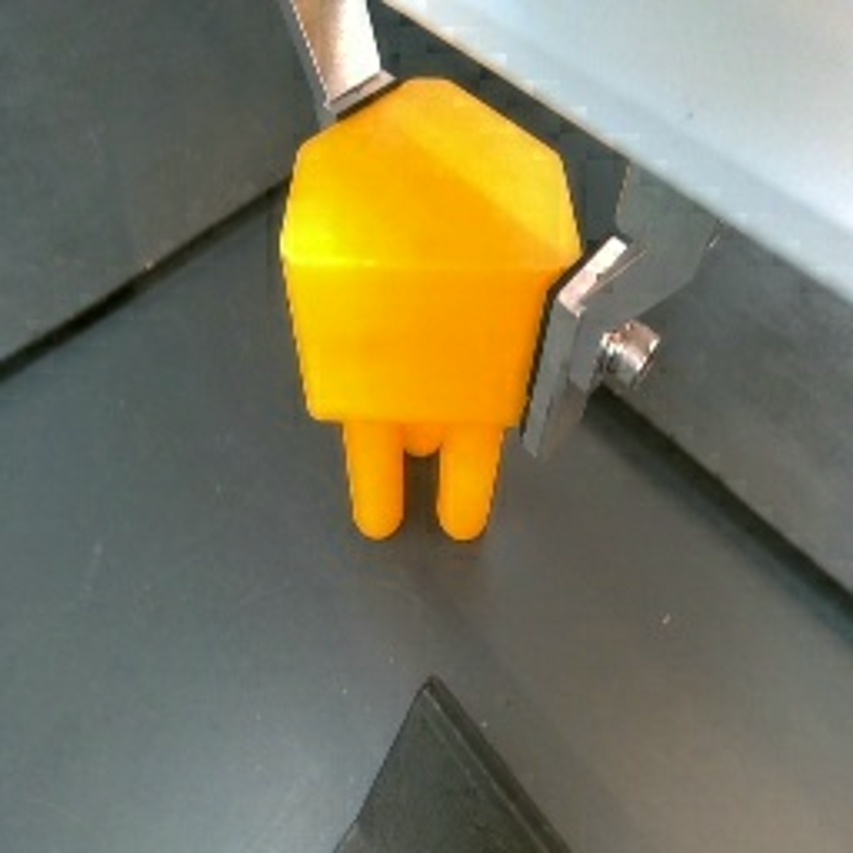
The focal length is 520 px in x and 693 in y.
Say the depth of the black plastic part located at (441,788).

The camera is 12.7 cm from the black plastic part located at (441,788).

